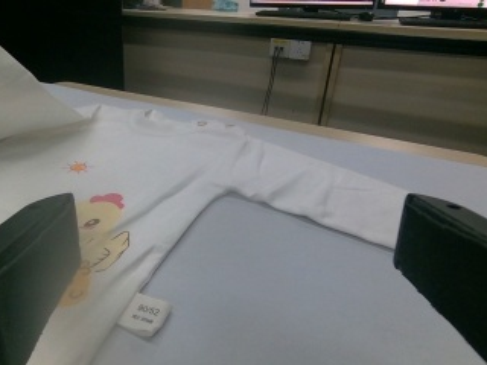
> In the real world, how wide is the small side label in millimetres?
22
> How far is the small side label from me, looking through this camera in millimetres?
183
